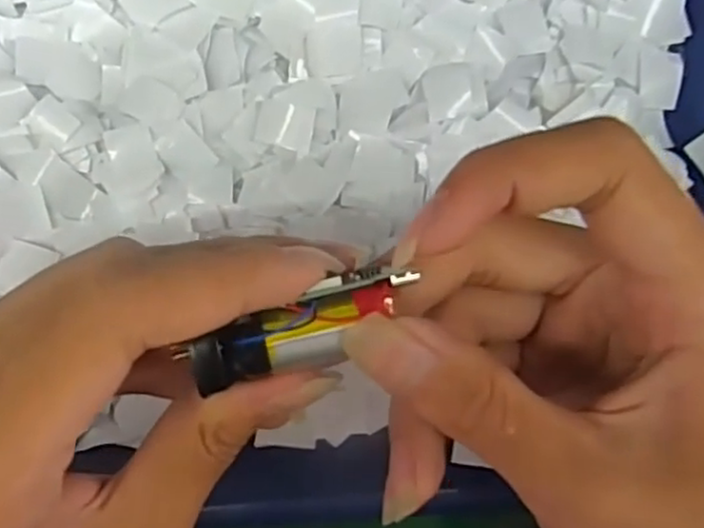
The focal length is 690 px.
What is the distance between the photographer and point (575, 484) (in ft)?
0.477

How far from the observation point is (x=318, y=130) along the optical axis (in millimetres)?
239

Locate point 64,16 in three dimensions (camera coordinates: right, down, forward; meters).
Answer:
(-0.096, -0.082, 0.225)

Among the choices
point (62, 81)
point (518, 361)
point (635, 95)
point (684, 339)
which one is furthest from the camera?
point (635, 95)

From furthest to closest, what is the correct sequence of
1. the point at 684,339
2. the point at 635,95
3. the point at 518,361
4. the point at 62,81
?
the point at 635,95
the point at 62,81
the point at 518,361
the point at 684,339

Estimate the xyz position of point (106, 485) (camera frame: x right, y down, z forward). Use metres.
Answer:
(-0.054, 0.049, 0.149)

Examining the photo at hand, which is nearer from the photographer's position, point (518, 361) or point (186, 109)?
point (518, 361)

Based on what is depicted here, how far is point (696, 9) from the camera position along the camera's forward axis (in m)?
0.249

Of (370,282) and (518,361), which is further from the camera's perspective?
(518,361)

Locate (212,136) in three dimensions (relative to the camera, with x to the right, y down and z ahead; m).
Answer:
(-0.048, -0.043, 0.232)

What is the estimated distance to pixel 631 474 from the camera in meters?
0.149

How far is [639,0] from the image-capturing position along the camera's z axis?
0.810 ft

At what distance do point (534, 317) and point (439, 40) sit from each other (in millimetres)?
107

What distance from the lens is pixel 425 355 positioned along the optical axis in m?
0.146

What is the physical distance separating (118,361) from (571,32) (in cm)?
19.6

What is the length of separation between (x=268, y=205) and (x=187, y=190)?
0.089 ft

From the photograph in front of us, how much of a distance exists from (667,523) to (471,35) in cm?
16.1

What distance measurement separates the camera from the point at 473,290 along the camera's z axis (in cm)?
17.5

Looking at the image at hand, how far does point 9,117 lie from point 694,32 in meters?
0.234

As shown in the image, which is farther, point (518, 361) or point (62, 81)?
point (62, 81)

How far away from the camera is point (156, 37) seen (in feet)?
0.746

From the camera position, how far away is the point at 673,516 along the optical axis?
0.486 feet

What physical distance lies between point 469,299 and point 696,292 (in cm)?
5.1
